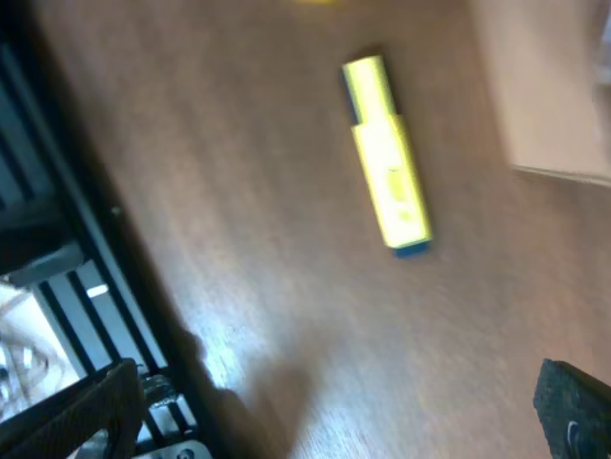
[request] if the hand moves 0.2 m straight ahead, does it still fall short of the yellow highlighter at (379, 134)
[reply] nope
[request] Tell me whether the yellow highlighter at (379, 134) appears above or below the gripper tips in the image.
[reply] above
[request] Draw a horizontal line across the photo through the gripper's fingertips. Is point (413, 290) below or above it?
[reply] above
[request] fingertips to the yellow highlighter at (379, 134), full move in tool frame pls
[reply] right by 2.0 cm, up by 2.2 cm and forward by 16.5 cm
